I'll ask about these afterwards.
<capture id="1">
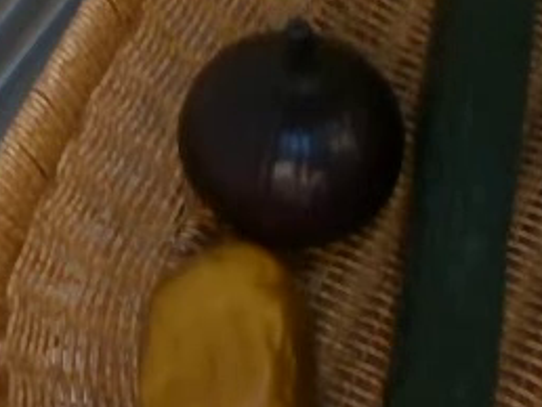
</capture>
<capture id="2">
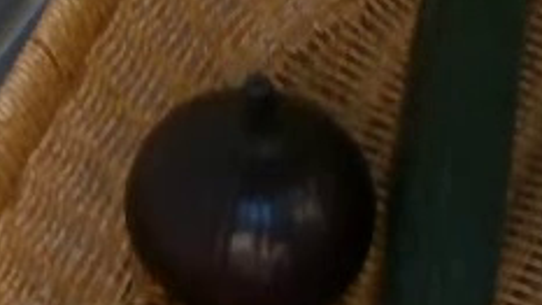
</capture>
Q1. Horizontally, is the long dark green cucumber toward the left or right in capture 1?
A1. right

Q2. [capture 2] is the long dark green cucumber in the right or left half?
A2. right

